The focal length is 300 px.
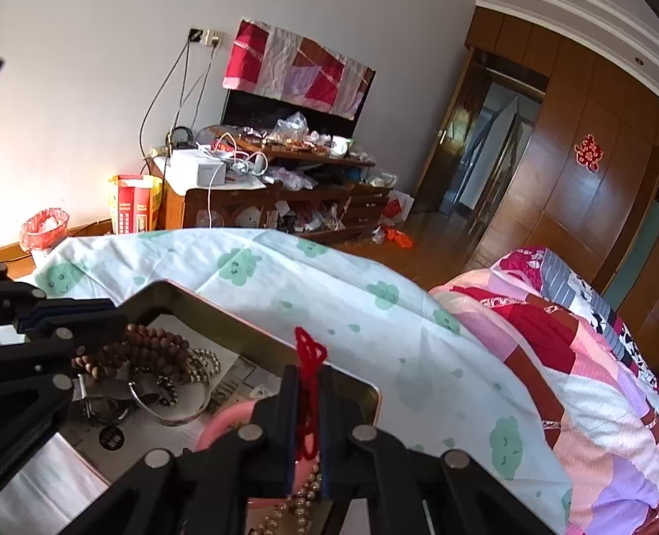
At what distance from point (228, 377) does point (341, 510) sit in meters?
0.136

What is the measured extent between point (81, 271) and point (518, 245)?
10.271 ft

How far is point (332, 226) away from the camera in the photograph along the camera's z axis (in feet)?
5.886

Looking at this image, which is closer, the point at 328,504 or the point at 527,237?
the point at 328,504

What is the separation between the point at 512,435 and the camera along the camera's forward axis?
240 millimetres

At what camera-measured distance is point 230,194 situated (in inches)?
44.40

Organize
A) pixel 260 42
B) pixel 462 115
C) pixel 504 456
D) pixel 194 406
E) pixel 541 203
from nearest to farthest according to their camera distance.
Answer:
pixel 194 406
pixel 504 456
pixel 260 42
pixel 541 203
pixel 462 115

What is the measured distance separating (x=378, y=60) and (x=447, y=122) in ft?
4.341

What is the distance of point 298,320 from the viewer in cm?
30.4

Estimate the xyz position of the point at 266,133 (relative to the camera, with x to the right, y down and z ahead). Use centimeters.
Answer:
(-29.3, -66.5, 135.7)

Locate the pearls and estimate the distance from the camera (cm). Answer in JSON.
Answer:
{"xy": [285, 528], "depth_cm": 12.4}

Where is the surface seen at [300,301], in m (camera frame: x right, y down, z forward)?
(-0.032, 0.037, 0.330)

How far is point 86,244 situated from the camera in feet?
0.891

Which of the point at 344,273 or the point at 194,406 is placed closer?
the point at 194,406

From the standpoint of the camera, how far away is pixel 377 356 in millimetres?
298

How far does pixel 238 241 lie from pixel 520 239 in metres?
2.929

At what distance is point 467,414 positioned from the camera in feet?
0.850

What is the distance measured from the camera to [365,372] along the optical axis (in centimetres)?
27.6
